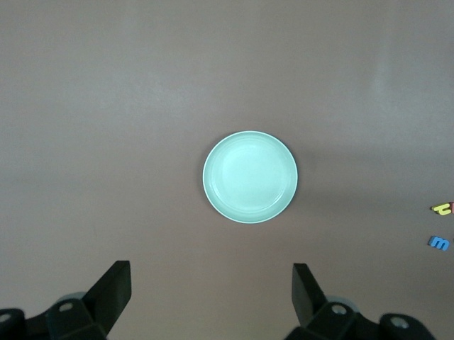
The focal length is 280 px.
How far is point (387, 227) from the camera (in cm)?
61.6
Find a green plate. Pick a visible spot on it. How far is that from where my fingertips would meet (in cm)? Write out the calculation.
Where the fingertips would meet: pixel (211, 276), depth: about 16.4 cm
Green plate: pixel (250, 169), depth: about 59.9 cm
Forward = object depth - fingertip depth = 59.9 - 16.4 = 43.5 cm
Right of the fingertips: about 5.6 cm
Down from the fingertips: about -6.9 cm
Straight-line distance = sqrt(forward^2 + right^2 + down^2) = sqrt(43.5^2 + 5.6^2 + (-6.9)^2) = 44.4 cm
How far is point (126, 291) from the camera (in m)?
0.146
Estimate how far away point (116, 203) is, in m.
0.626
